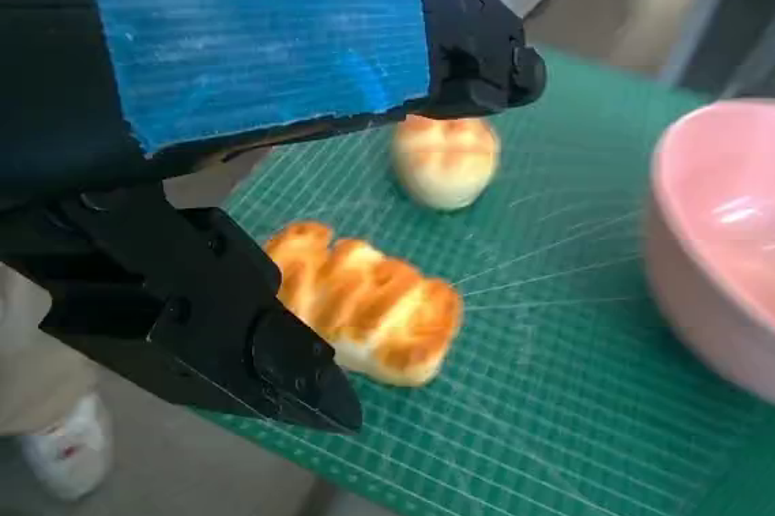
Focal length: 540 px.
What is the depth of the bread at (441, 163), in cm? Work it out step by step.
Physical size: about 7.0 cm
Edges: (394, 161), (496, 166)
Size in the image = sqrt((496 - 394)^2 + (166 - 161)^2) = 102 px
Depth = focal length * physical size / size in the image = 540 * 7.0 / 102 = 37.1 cm
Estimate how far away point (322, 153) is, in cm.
40.0
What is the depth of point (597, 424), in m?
0.28
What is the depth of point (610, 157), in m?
0.43
